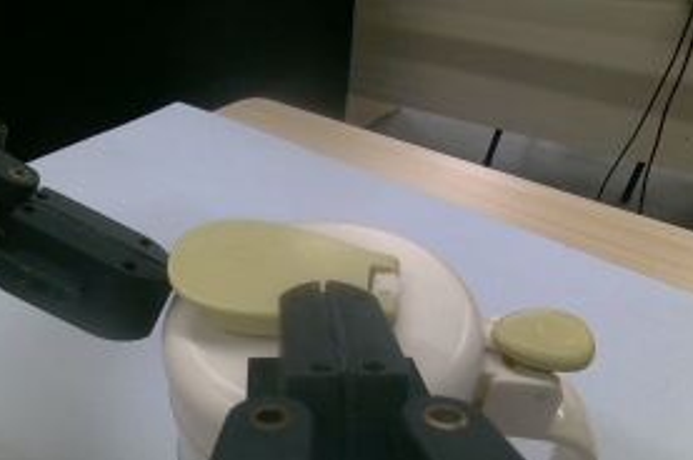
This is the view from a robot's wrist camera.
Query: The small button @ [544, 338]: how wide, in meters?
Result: 0.022m
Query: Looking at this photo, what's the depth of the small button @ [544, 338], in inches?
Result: 4.8in
